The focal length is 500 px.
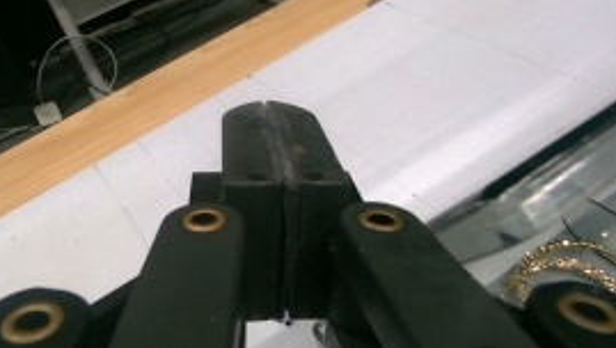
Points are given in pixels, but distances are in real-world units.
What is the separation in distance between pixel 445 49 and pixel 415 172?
0.111 metres

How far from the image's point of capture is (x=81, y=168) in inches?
12.95

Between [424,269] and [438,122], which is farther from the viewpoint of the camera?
[438,122]

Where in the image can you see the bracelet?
(582, 266)

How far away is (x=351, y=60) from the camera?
0.338 meters

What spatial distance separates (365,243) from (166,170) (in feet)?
0.761

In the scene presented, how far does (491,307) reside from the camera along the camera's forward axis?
0.210 feet

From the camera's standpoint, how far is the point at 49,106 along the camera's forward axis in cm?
149.1

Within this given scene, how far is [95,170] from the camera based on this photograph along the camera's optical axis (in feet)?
0.976

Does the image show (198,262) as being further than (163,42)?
No

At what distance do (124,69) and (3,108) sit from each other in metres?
0.427

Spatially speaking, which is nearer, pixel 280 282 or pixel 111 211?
pixel 280 282

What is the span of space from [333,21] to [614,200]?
0.823 feet

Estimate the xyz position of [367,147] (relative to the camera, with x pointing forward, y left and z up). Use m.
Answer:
(0.279, -0.031, 0.014)

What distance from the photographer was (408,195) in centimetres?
25.2

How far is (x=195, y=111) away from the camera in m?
0.324

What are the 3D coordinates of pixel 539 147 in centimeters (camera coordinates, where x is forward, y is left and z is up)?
(26.2, -11.2, 1.3)

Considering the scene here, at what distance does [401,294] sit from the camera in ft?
0.214
